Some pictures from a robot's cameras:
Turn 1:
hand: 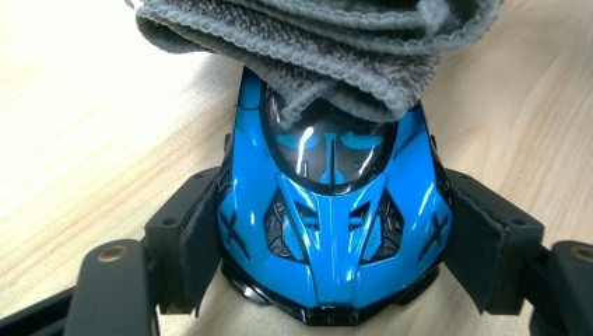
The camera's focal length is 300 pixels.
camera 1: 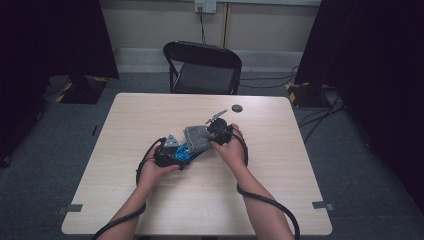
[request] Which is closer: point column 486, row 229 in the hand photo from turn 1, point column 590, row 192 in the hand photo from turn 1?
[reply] Point column 486, row 229 in the hand photo from turn 1
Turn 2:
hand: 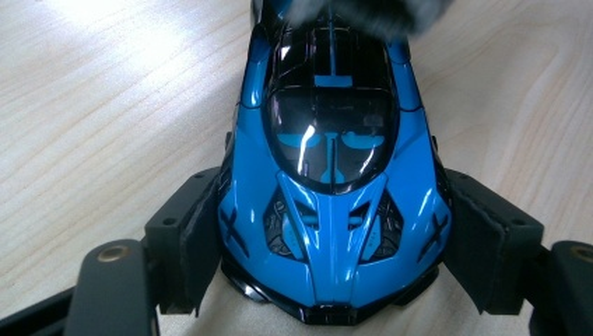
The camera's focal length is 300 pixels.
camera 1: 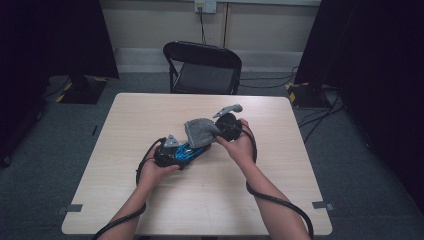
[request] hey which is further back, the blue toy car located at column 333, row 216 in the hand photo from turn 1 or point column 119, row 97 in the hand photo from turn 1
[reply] Point column 119, row 97 in the hand photo from turn 1
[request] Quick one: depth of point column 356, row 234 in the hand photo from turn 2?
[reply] 7.4cm
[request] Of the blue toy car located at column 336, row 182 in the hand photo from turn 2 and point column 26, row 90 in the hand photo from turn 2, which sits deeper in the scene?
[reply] Point column 26, row 90 in the hand photo from turn 2
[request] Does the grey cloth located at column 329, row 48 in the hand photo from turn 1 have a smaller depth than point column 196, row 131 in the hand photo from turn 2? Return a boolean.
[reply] True
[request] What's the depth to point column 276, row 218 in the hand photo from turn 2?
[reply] 7.6cm
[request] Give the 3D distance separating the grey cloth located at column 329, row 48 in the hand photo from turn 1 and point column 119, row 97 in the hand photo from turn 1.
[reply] 11.1cm
